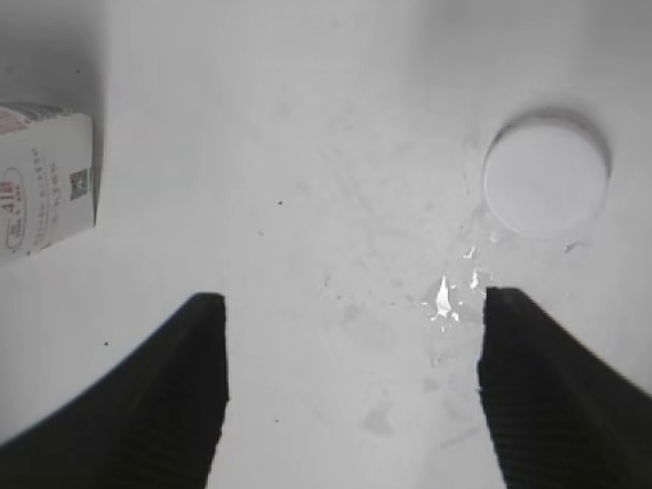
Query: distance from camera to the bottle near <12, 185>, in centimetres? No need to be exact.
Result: 23 cm
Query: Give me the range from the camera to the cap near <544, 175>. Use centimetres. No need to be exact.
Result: 20 cm
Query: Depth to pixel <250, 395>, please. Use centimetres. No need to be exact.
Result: 29 cm
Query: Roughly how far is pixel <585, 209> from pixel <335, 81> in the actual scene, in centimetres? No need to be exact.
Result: 10 cm
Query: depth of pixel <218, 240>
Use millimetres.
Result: 264 mm
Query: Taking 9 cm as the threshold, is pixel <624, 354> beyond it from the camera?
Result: yes
